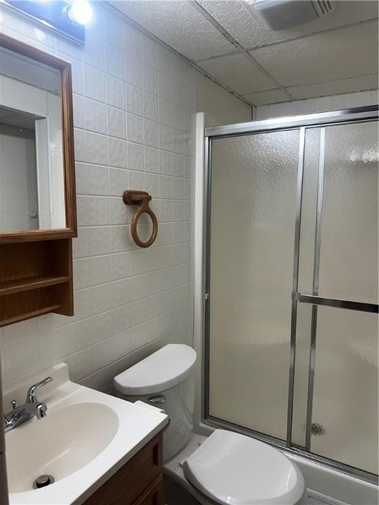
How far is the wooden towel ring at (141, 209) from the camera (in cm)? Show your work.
Endpoints: (134, 190), (148, 247)
True size ≈ 26.5 cm
Size in the image = sqrt((148 - 134)^2 + (247 - 190)^2) = 59 px
Focal length ≈ 360 px
Depth = focal length * true size / size in the image = 360 * 26.5 / 59 = 161.7 cm
